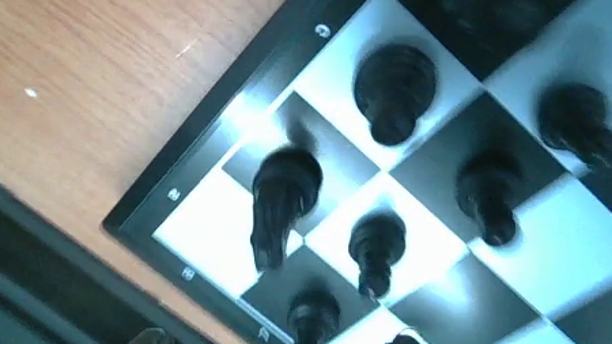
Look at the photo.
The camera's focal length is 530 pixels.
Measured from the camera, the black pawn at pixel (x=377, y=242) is 139 mm away.
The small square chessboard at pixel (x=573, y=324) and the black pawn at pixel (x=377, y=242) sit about 60 mm from each other.
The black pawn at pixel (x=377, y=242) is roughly 13 mm across.
